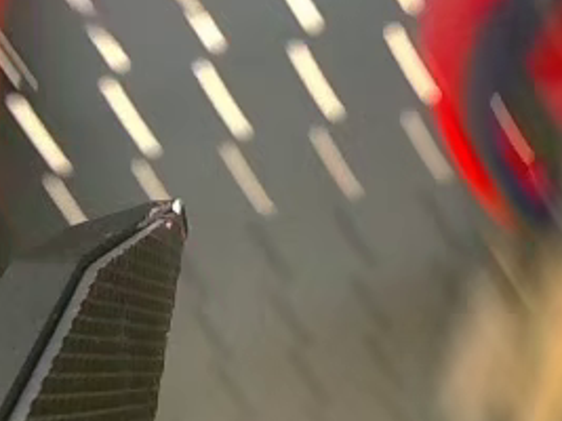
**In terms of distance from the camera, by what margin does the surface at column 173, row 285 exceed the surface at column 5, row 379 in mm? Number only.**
37

